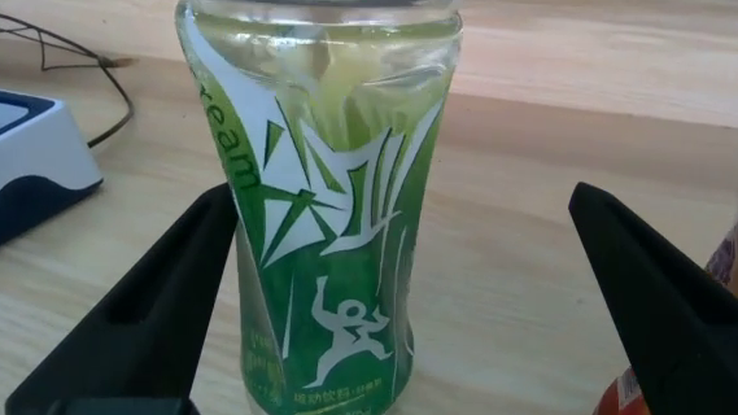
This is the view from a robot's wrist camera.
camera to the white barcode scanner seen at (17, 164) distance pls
I'd say 27.7cm.
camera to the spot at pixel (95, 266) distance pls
I'd say 26.4cm.
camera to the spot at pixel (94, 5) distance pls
I'd say 62.5cm.
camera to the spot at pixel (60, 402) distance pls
I'd say 6.1cm.
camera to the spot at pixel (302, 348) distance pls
I'd say 11.8cm.
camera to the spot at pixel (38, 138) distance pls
I'd say 28.6cm.
